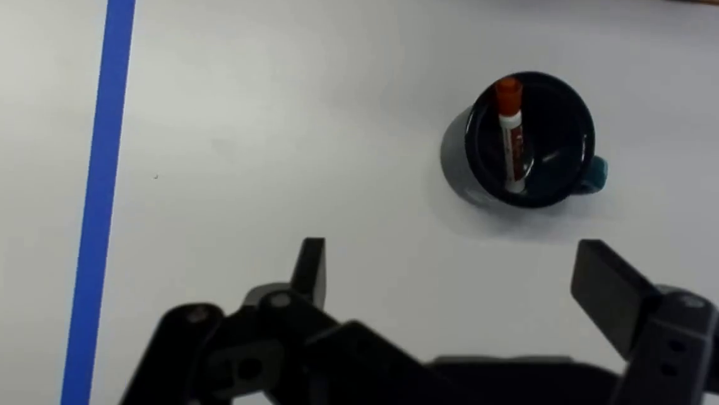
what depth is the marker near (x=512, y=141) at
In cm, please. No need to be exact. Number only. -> 37
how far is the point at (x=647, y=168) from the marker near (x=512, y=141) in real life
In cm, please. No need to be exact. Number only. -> 18
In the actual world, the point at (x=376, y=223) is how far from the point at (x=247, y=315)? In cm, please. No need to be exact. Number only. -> 32
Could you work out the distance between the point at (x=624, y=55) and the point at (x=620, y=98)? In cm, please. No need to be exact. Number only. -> 4
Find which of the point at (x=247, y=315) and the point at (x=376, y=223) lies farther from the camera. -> point at (x=376, y=223)
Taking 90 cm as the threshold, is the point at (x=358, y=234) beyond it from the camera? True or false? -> false
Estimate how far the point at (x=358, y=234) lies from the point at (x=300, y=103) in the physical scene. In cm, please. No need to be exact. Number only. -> 13
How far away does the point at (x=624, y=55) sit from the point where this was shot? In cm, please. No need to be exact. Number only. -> 46
